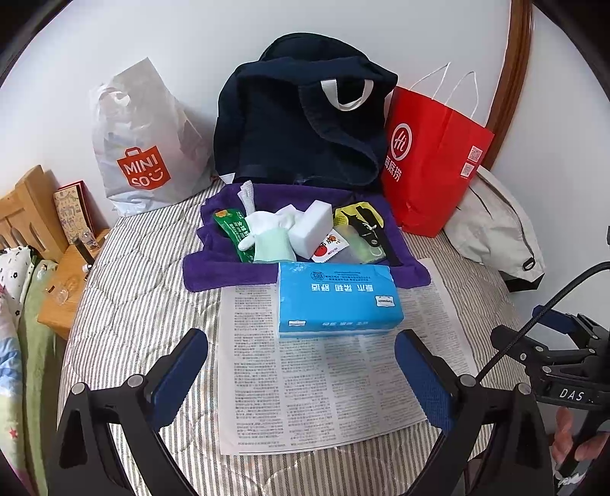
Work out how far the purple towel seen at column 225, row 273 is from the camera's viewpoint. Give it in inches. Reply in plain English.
The z-distance from the camera to the purple towel seen at column 225, row 273 is 12.4 in.

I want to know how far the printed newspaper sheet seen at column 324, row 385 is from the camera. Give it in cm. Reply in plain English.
The camera sees the printed newspaper sheet seen at column 324, row 385 at a depth of 25.5 cm.

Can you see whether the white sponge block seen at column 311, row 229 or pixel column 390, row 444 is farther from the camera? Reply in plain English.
Comparing pixel column 390, row 444 and the white sponge block seen at column 311, row 229, the more distant object is the white sponge block seen at column 311, row 229.

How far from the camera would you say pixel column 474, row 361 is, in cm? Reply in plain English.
From where the picture was taken, pixel column 474, row 361 is about 28.2 cm away.

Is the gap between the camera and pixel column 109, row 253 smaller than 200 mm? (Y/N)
N

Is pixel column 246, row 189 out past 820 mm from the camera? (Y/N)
N

